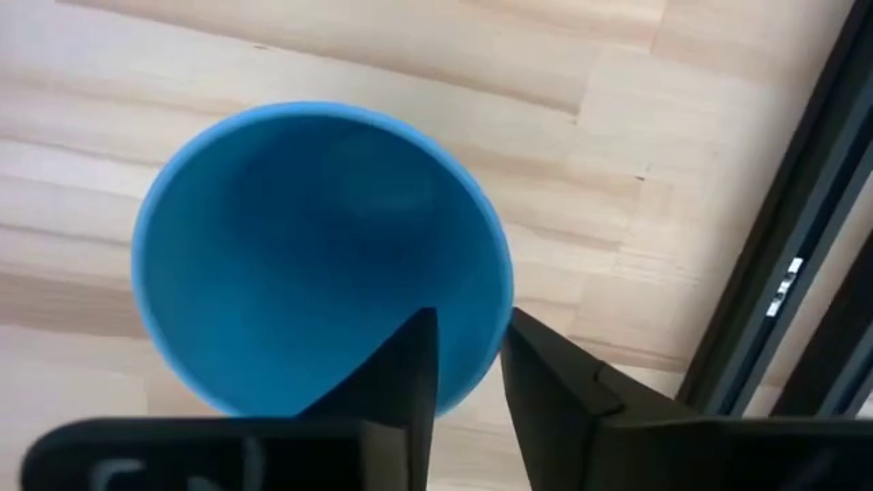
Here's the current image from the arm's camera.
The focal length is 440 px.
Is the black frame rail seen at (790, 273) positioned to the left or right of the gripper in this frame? Right.
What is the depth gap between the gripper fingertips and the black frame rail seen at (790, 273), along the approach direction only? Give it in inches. Around 3.2 inches.
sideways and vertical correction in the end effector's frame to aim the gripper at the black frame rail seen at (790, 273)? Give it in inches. Right: 5.7 inches and down: 0.9 inches.
